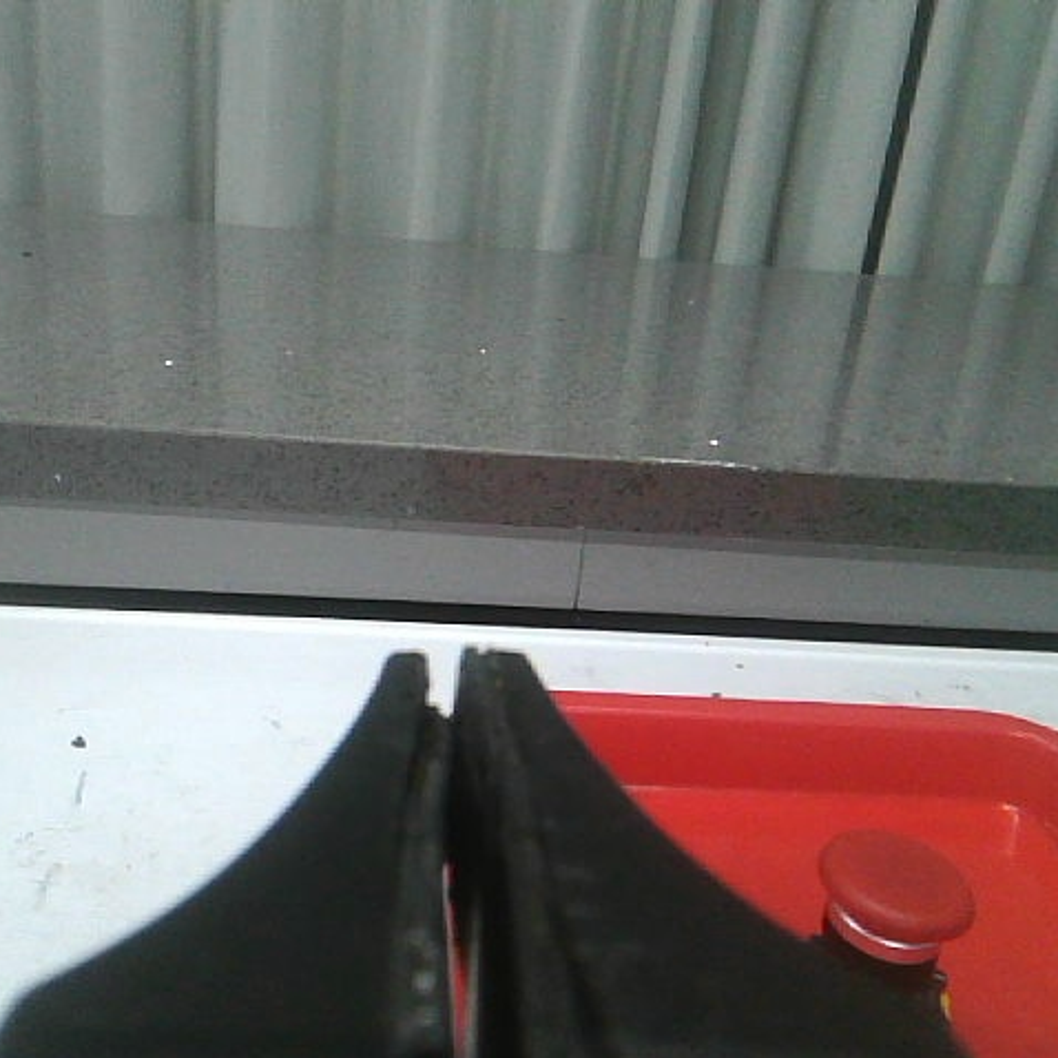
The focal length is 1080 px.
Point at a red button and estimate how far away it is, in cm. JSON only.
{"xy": [899, 897], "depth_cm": 27.4}
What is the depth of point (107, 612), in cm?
53.9
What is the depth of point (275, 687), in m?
0.487
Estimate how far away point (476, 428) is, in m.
0.550
